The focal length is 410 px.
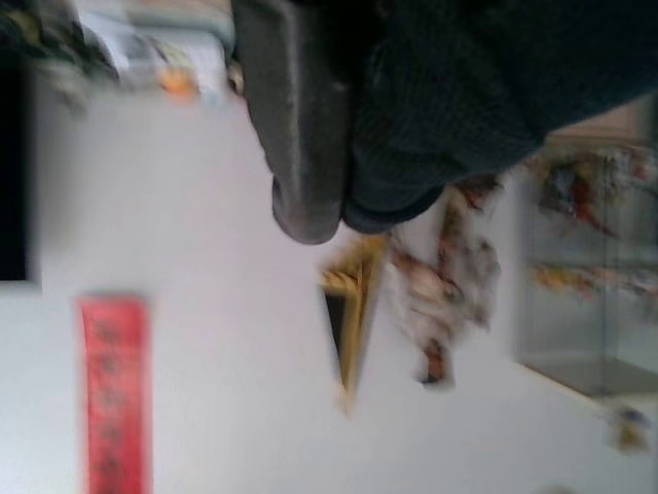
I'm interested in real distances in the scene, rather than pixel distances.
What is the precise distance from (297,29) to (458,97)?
0.136 feet

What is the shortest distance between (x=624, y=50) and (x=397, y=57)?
0.158ft

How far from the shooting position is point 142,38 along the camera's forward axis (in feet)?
2.84

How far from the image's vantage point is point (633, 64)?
2.54 inches

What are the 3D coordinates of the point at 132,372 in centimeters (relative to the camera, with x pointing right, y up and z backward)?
(-58.8, -34.7, -120.7)

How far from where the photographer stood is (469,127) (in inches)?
3.05

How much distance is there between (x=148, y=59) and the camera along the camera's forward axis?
931 mm

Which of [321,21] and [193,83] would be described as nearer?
[321,21]

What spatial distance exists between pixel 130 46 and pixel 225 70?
211 mm

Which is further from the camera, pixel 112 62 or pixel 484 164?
pixel 112 62

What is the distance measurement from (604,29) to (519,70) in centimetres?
1.2

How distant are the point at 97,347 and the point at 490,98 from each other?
1.35 meters

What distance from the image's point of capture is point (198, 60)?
0.94 metres

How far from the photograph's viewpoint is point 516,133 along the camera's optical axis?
7.9 cm

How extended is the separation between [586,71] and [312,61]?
0.06 metres

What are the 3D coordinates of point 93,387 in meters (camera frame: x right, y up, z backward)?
(-0.697, -0.389, -1.191)

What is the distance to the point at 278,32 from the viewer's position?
0.09 m

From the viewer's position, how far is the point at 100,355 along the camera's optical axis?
1187 mm

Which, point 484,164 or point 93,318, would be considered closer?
point 484,164

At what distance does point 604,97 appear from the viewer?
70 millimetres

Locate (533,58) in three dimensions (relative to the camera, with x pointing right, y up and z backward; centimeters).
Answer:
(3.3, 3.2, -6.7)
